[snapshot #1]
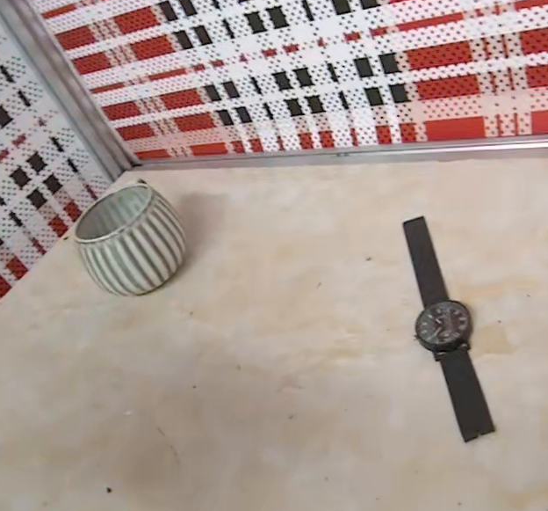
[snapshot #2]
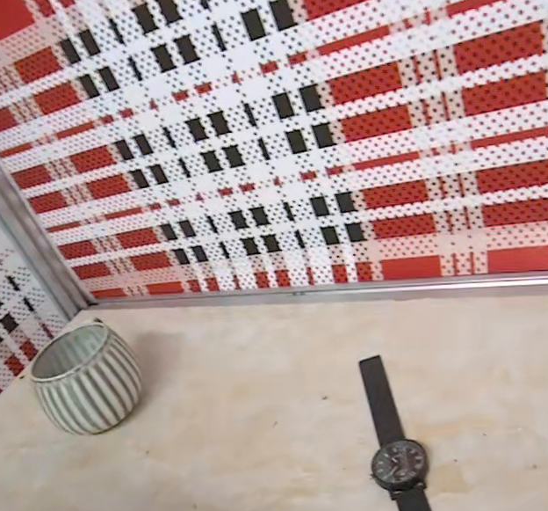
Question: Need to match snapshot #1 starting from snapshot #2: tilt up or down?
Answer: Down.

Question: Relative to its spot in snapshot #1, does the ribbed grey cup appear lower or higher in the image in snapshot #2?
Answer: Lower.

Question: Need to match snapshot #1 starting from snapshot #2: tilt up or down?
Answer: Down.

